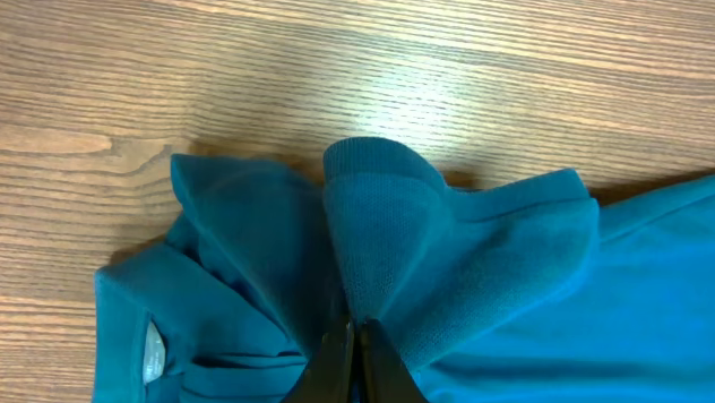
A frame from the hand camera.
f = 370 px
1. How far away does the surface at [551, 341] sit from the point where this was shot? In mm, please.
300 millimeters
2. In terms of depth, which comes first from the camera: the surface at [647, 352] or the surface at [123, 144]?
the surface at [123, 144]
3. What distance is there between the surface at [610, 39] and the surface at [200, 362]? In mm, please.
378 millimeters
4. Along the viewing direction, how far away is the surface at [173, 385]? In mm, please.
270 millimeters
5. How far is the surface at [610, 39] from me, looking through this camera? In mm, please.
270 millimeters
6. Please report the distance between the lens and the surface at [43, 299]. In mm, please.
265 millimeters
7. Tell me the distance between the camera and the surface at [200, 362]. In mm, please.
254 millimeters
